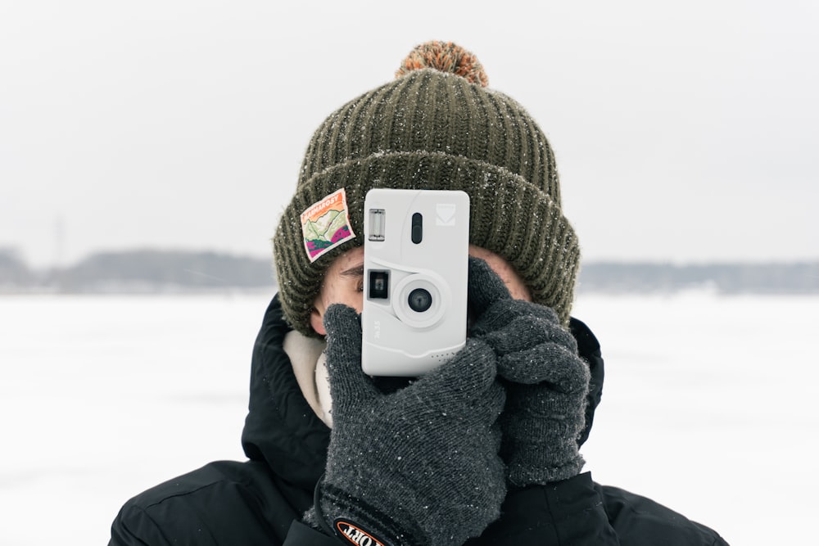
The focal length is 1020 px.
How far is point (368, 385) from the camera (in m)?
0.698
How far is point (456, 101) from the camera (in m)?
0.833
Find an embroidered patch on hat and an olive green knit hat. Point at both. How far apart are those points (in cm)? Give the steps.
Embroidered patch on hat: pixel (326, 224), depth ≈ 81.0 cm
Olive green knit hat: pixel (430, 155), depth ≈ 80.4 cm
Offset across the image ≈ 9.9 cm
Depth offset = 81.0 - 80.4 = 0.6 cm
Distance = √(offset across the image² + depth offset²) = √(9.9² + 0.6²) = 9.9 cm
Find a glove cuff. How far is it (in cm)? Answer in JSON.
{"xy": [543, 471], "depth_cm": 72.0}
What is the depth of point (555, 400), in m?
0.706
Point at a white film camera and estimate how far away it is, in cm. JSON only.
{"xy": [414, 280], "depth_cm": 71.7}
